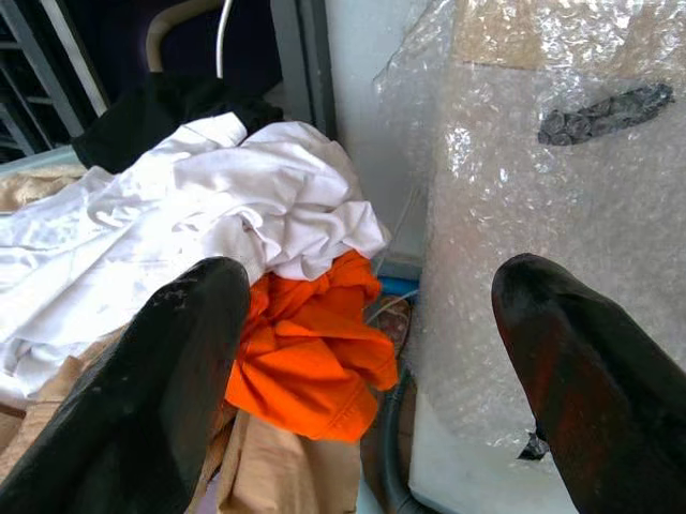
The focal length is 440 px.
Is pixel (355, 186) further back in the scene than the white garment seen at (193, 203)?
yep
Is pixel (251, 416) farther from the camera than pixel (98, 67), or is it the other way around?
pixel (98, 67)
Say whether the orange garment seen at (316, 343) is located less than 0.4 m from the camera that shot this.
yep
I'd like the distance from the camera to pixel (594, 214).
roughly 0.216 m
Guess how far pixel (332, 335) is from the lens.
roughly 0.273 m
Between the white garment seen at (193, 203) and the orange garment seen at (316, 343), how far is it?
roughly 0.113 m
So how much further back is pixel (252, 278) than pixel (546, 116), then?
roughly 0.057 m
